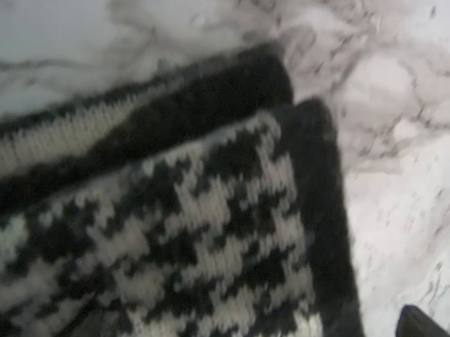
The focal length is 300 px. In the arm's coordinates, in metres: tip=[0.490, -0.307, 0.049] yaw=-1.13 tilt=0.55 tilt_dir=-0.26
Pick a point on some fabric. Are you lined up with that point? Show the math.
Fabric: pixel (151, 201)
Going straight down, the gripper lands at: (227, 289)
Error right in the picture ≈ -0.027 m
Error up in the picture ≈ 0.035 m
Picture right, in the arm's axes = (cos(yaw), sin(yaw)) = (cos(-1.13), sin(-1.13)) = (0.427, -0.904)
Picture up, in the arm's axes = (-sin(yaw), cos(yaw)) = (0.904, 0.427)
Move = error right × picture right + error up × picture up = -0.027 × (0.427, -0.904) + 0.035 × (0.904, 0.427) = (0.020, 0.039) m
Goal = tip + move = (0.490, -0.307) + (0.020, 0.039) = (0.510, -0.268) m
Distance to move = √(0.020² + 0.039²) = 0.044 m
Lined up (within 0.02 m)? 0.044 ≥ 0.02, so no
